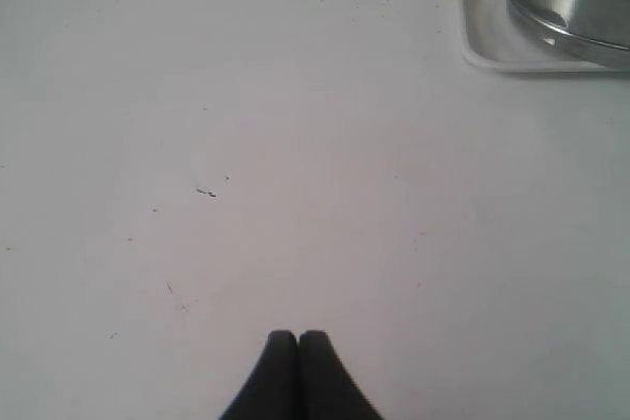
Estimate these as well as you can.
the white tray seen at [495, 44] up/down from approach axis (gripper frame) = 6.4 cm up
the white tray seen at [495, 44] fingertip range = 34.9 cm
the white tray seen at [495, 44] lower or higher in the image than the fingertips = higher
